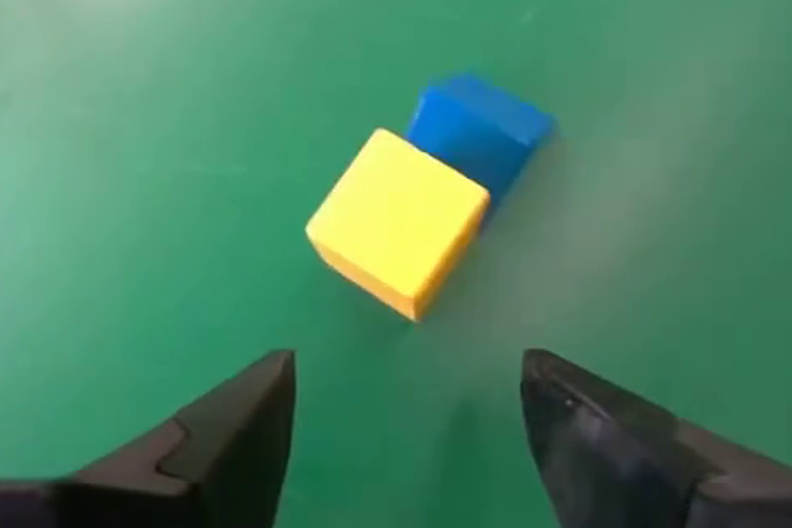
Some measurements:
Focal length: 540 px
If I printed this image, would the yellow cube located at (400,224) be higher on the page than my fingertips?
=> yes
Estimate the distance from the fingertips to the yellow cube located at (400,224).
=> around 1.3 in
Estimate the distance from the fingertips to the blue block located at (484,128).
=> around 2.8 in
